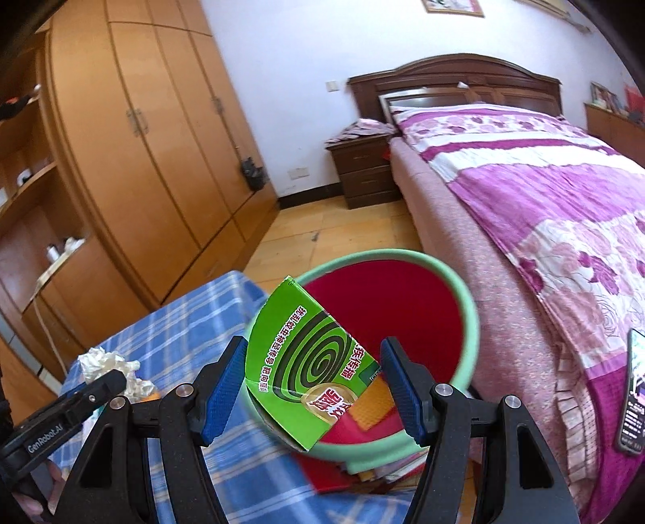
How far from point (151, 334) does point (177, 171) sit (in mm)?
1016

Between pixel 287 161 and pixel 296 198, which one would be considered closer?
pixel 287 161

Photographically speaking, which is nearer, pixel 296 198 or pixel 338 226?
pixel 338 226

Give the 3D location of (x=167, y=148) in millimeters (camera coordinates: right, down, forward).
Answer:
(-760, -650, 976)

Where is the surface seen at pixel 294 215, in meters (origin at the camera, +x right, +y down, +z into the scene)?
(-0.196, -0.523, 2.101)

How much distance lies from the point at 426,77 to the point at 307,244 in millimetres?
1620

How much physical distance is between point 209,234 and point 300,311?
1.34 m

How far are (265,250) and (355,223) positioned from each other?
0.66 metres

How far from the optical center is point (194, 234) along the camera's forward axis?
1166 millimetres

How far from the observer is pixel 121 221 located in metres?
0.75

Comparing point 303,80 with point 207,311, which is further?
point 303,80

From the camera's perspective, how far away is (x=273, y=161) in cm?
202.4

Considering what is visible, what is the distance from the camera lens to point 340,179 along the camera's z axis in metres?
1.72

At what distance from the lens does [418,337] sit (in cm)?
35.4

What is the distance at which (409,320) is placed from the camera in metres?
0.34

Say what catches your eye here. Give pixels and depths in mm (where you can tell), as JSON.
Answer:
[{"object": "phone", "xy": [635, 391]}, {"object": "green mosquito-coil box", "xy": [311, 363], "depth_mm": 108}, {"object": "paper wad", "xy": [109, 363]}]

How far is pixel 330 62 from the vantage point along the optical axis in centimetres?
141.3

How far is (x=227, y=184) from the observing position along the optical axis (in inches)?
58.50
